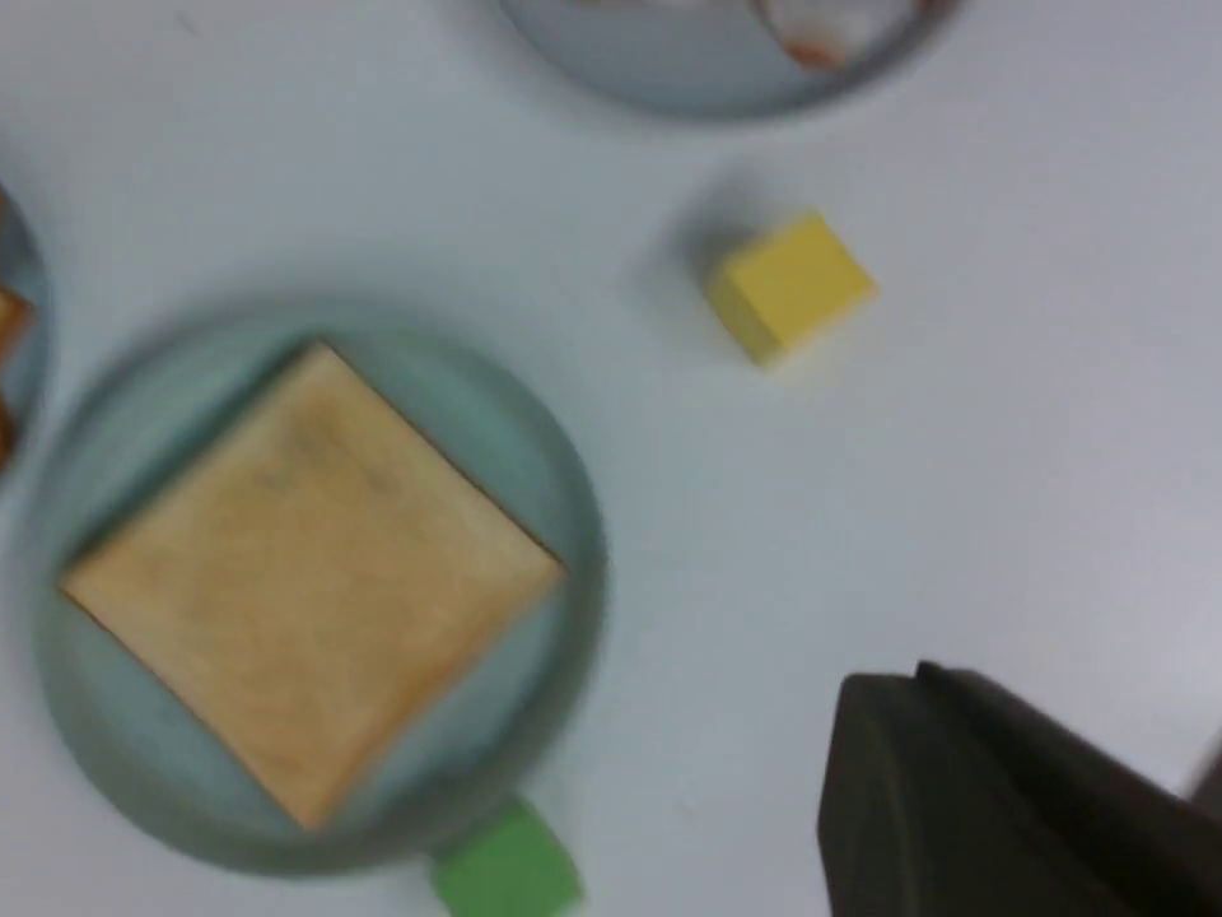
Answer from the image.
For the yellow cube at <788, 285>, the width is 44 mm.
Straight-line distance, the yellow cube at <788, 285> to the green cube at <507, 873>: 197 mm.
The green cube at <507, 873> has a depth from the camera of 338 mm.
